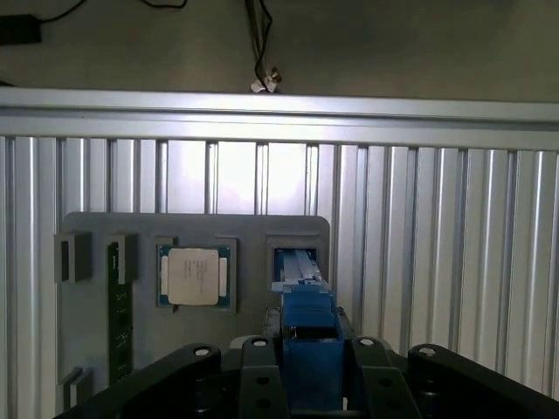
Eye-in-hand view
<question>Is it the spot at pixel <320, 367> or the spot at pixel <458, 317> that's farther from the camera?</question>
<answer>That's the spot at pixel <458, 317>.</answer>
<question>How far into the scene is the spot at pixel <387, 60>, counting from the camera? Roughly is fine.</question>
<answer>About 41 in.</answer>
<question>What's the camera's distance to the spot at pixel <388, 100>? Roughly is fine.</question>
<answer>Roughly 10 in.</answer>
<question>what is distance between the spot at pixel <245, 296> and the spot at pixel <458, 317>
Roughly is fine.</question>
<answer>Straight line: 7 in.</answer>
<question>For this image, is the spot at pixel <353, 301> less than 20 in away from the camera? Write 1 for yes and 0 for no.</question>
<answer>1</answer>
<question>Find the depth of the spot at pixel <355, 300>. Roughly is fine.</question>
<answer>About 11 in.</answer>
<question>Along the viewing direction, how far away is the spot at pixel <245, 296>? Roughly is fine.</question>
<answer>Approximately 10 in.</answer>
<question>Let me check the distance from the spot at pixel <387, 60> to the spot at pixel <355, 300>. Roughly is fine.</question>
<answer>About 39 in, straight-line.</answer>
